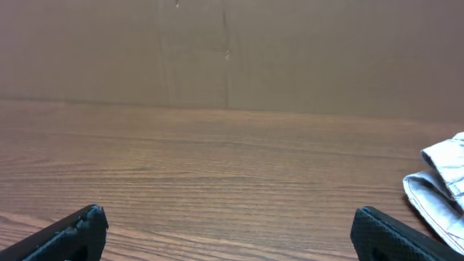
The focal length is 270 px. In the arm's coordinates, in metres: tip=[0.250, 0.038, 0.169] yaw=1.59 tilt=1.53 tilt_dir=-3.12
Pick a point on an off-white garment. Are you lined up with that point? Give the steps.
Off-white garment: at (449, 189)
Where the gripper would land if lowered vertically: below the image
Error right in the image ≈ 0.249 m
Error up in the image ≈ 0.167 m
Image right, in the arm's axes = (cos(yaw), sin(yaw)) = (cos(1.59), sin(1.59)) = (-0.019, 1.000)
Image up, in the arm's axes = (-sin(yaw), cos(yaw)) = (-1.000, -0.019)
Move = error right × image right + error up × image up = 0.249 × (-0.019, 1.000) + 0.167 × (-1.000, -0.019) = (-0.172, 0.246) m
Goal = tip + move = (0.250, 0.038) + (-0.172, 0.246) = (0.078, 0.284) m
Length of the move = √((-0.172)² + 0.246²) = 0.300 m
Lined up (within 0.02 m)? 0.300 ≥ 0.02, so no
